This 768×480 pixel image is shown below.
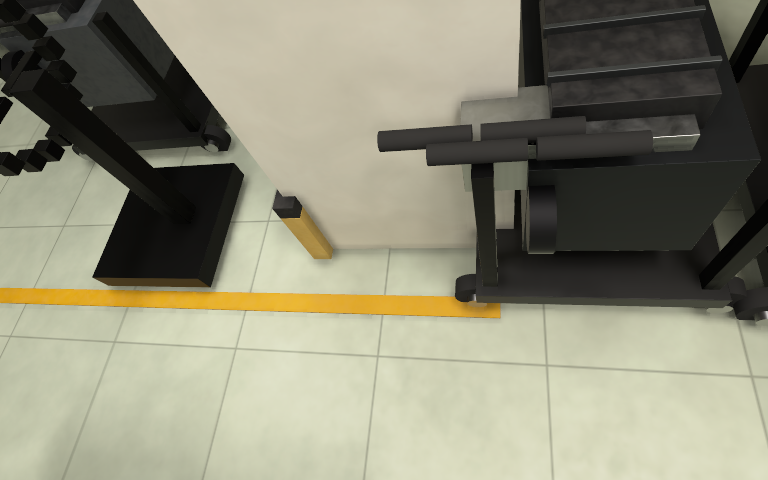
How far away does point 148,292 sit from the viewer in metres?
2.095

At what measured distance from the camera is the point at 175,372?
1.880 meters

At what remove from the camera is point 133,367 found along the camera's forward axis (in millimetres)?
1937

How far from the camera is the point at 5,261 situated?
2418 millimetres

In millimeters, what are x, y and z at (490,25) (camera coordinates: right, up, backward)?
(219, 441, -942)

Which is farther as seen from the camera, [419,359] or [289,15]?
[419,359]

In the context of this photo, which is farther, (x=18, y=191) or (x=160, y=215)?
(x=18, y=191)

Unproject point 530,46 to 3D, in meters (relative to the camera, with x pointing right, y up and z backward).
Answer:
(0.397, 0.524, -1.240)

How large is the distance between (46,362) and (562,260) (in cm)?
223.0

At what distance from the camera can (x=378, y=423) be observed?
1.604m

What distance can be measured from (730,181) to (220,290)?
72.04 inches

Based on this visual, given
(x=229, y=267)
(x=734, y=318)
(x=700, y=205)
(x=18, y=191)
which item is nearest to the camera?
(x=700, y=205)

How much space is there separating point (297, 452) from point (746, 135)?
1591mm

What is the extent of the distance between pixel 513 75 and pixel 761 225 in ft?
2.276

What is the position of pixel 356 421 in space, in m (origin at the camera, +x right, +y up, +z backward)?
(-0.098, -0.644, -1.625)

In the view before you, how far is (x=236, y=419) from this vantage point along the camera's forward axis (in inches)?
68.05

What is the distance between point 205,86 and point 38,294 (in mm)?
1752

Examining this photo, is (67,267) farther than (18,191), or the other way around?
(18,191)

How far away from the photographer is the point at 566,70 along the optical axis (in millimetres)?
1011

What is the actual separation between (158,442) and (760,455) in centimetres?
200.5

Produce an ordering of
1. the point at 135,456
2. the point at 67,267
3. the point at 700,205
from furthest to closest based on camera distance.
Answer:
the point at 67,267
the point at 135,456
the point at 700,205

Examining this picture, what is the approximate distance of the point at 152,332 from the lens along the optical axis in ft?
6.554

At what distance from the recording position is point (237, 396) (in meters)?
1.770
